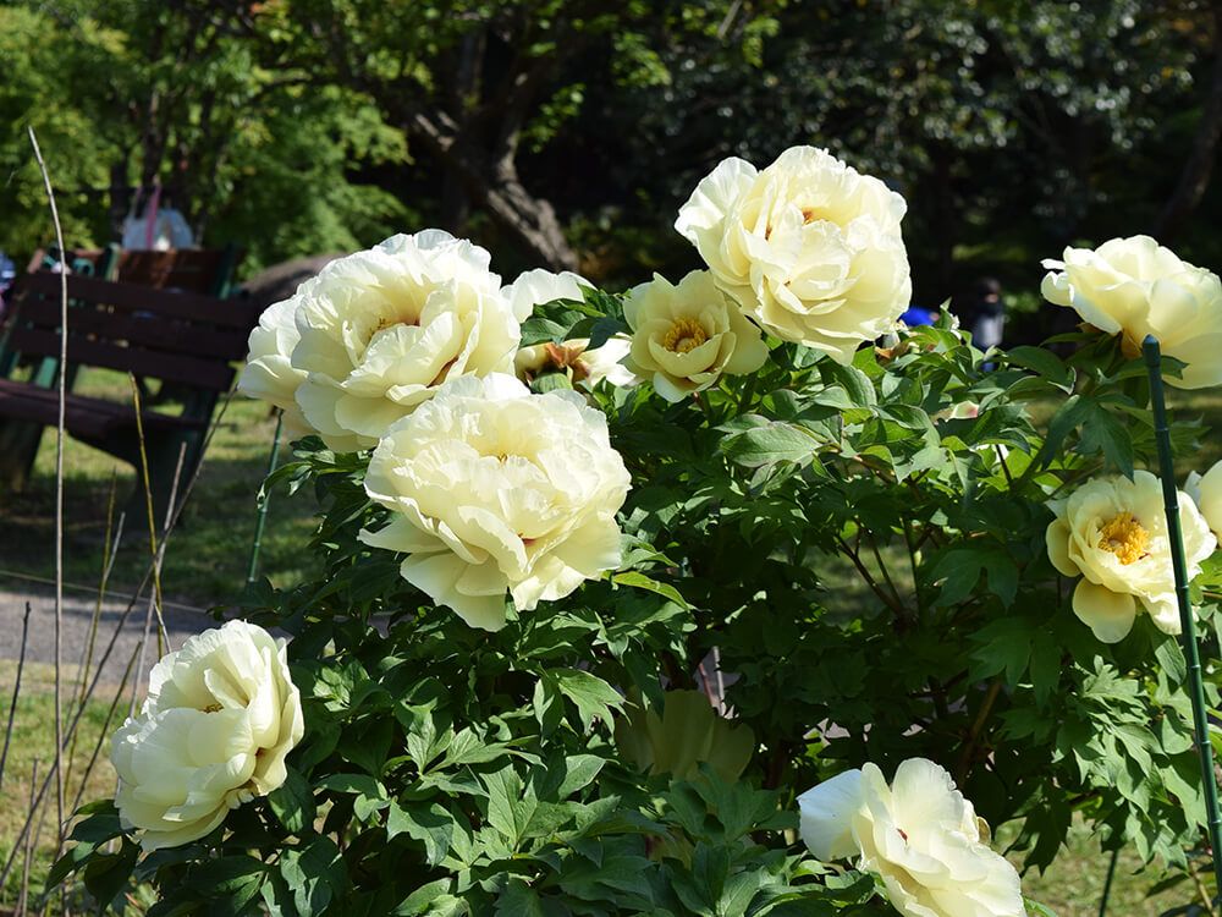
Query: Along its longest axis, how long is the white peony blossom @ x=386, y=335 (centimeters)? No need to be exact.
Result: 21 cm.
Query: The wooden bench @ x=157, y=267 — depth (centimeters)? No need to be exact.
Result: 484 cm.
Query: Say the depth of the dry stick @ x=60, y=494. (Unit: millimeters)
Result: 1832 mm.
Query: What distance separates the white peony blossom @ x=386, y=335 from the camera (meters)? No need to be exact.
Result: 1.55 m.
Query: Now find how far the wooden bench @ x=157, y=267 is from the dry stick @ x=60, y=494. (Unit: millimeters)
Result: 3106 mm.
